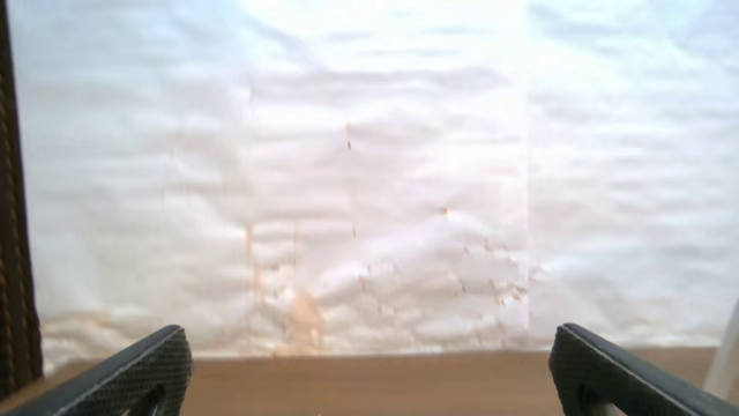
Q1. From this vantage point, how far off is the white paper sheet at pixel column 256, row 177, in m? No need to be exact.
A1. About 0.62 metres

